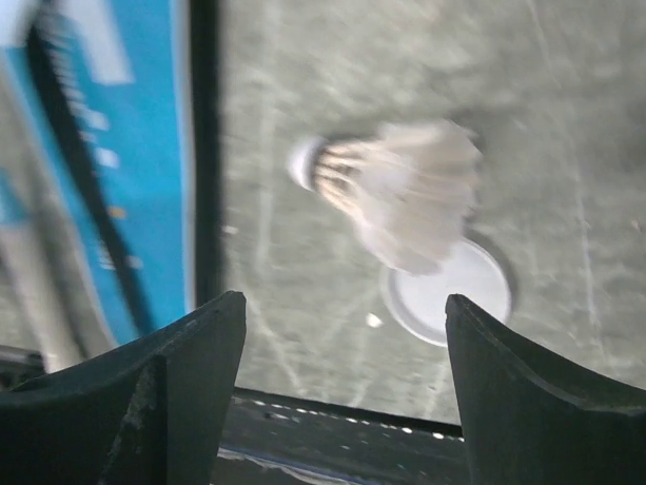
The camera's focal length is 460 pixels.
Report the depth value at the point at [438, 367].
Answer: 10.3 inches.
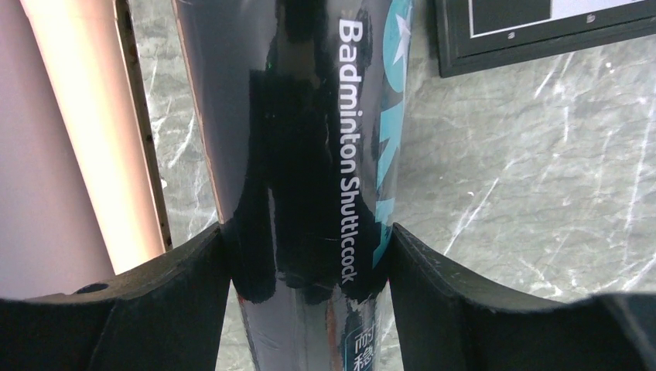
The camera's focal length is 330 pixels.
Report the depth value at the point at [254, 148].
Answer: 3.5 inches.
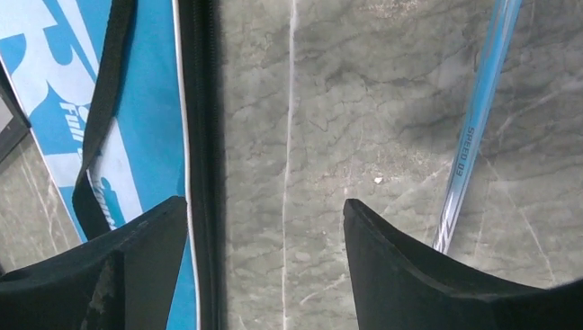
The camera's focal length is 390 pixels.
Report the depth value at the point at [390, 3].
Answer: 5.9 inches.
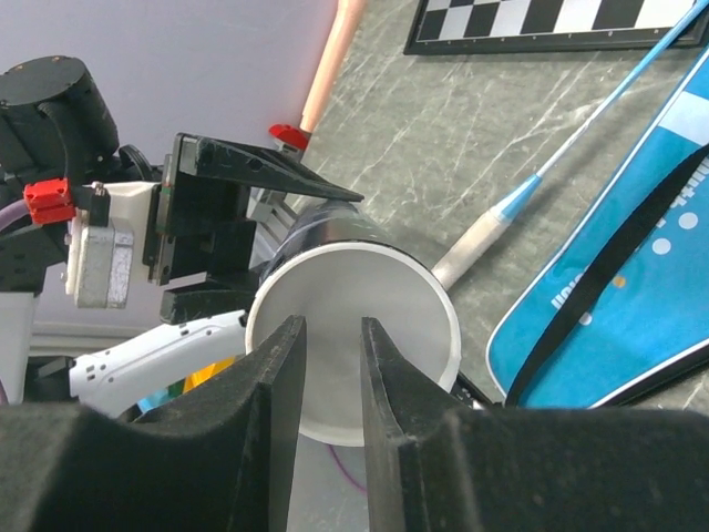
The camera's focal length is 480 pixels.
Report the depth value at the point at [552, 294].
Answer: 16.0 inches.
